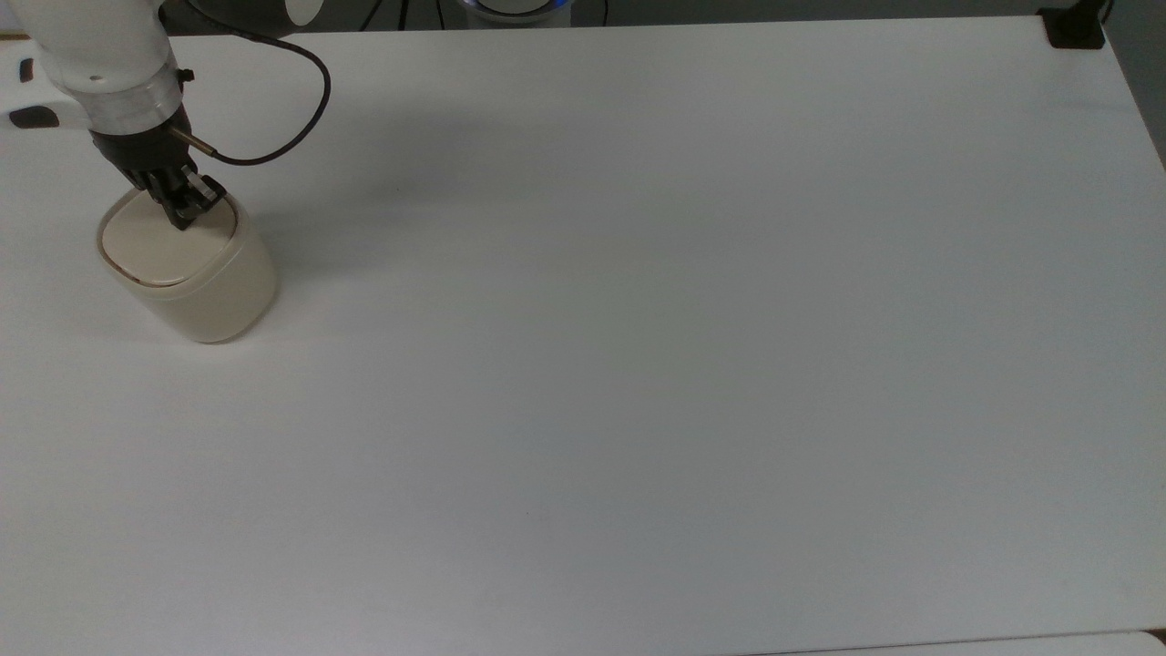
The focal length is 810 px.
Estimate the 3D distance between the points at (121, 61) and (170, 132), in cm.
9.2
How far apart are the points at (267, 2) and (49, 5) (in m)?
0.130
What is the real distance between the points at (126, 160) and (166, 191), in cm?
6.7
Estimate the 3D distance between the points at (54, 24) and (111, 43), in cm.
3.4
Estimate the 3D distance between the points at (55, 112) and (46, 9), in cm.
10.6
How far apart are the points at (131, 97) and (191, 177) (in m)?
0.120
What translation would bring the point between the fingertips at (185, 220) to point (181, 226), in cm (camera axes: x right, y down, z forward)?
0.2, 0.8, -1.2
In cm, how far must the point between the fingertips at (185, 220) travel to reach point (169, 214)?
2.4
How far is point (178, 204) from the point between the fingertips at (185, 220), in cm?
5.2
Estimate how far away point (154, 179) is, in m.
0.703
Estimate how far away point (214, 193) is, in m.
0.719
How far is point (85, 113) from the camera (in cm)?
60.2
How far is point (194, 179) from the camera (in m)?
0.710
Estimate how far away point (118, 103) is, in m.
0.593
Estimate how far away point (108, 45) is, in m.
0.550
